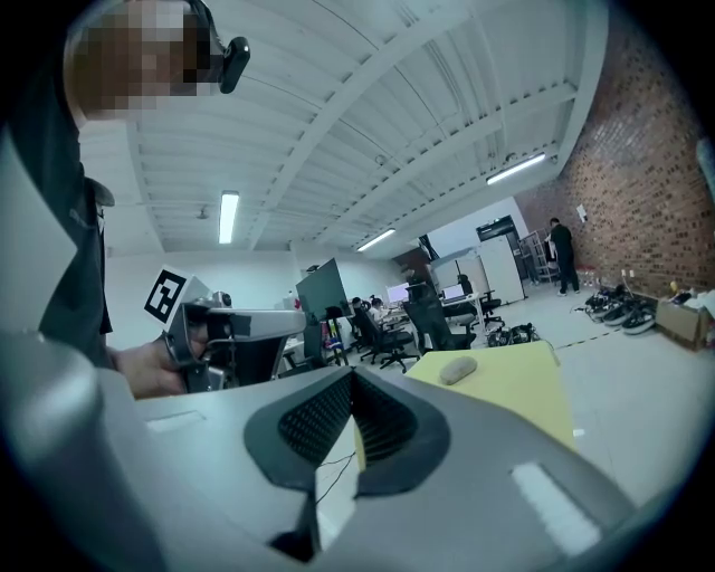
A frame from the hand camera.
Prompt: Estimate how far the spot at pixel (352, 180) lies from the spot at pixel (329, 249) in the physical scene.
Response: Around 2.23 metres

Prompt: Give the 3D distance separating the spot at pixel (230, 261) and the spot at pixel (327, 211).
Response: Around 2.18 metres

Prompt: Does the spot at pixel (352, 180) or the spot at pixel (230, 261) sit farther from the camera?
Response: The spot at pixel (230, 261)

Prompt: Can you measure the spot at pixel (360, 198) to the spot at pixel (206, 248)?
Response: Around 3.15 metres

Prompt: Is the spot at pixel (360, 198) or is the spot at pixel (329, 249) the farther one from the camera?
Response: The spot at pixel (329, 249)

Prompt: How far away does the spot at pixel (206, 248) sit from the point where this was shot?
Response: Around 2.59 metres

